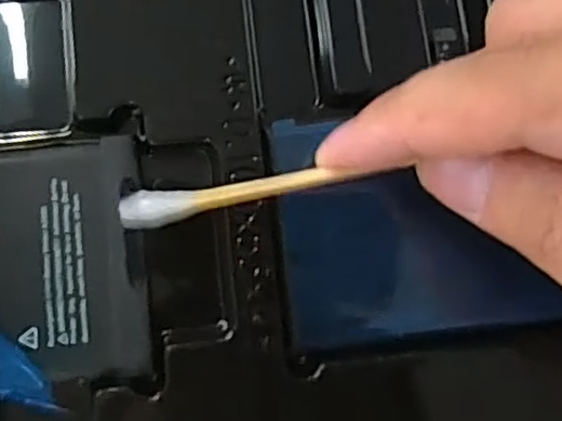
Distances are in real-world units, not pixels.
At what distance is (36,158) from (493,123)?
93 mm

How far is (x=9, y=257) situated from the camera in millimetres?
142

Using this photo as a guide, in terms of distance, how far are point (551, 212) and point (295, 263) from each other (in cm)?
5.6

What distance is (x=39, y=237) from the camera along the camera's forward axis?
14.3 cm

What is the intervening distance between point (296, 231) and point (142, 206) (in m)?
0.034

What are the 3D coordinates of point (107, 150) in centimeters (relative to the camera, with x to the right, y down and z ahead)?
(-3.8, -1.3, 14.5)

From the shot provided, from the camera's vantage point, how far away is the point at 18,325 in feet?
0.465

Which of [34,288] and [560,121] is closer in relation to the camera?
[560,121]

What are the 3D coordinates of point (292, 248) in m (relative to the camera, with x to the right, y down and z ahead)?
(0.002, 0.008, 0.151)

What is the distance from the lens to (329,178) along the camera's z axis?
0.139 metres

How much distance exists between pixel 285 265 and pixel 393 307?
0.082 ft

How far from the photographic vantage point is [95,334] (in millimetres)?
145

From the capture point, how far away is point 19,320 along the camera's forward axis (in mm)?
142

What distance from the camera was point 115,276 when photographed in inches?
5.71

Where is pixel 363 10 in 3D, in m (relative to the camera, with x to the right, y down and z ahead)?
(0.019, -0.046, 0.151)

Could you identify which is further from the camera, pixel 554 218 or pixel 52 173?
pixel 52 173

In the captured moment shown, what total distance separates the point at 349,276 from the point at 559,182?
52mm

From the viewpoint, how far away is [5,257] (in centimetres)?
14.2

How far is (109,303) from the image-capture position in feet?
0.475

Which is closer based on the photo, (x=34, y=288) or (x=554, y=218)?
(x=554, y=218)

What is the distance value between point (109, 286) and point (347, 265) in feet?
0.169
